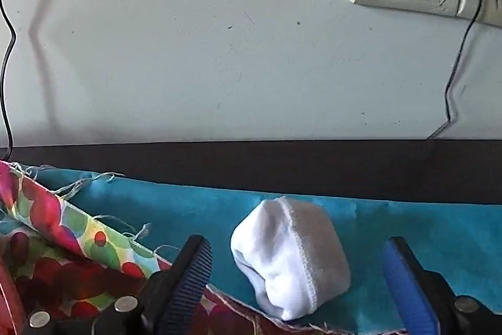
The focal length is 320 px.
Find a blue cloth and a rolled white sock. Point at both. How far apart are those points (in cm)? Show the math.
Blue cloth: pixel (484, 247), depth ≈ 18.8 cm
Rolled white sock: pixel (291, 258), depth ≈ 14.0 cm
Gap in the image plane ≈ 13.4 cm
Depth gap = 18.8 - 14.0 = 4.8 cm
Total distance = sqrt(gap in the image plane^2 + depth gap^2) = sqrt(13.4^2 + 4.8^2) = 14.2 cm
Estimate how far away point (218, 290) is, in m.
0.16
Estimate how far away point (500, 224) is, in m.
0.20
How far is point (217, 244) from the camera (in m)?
0.18
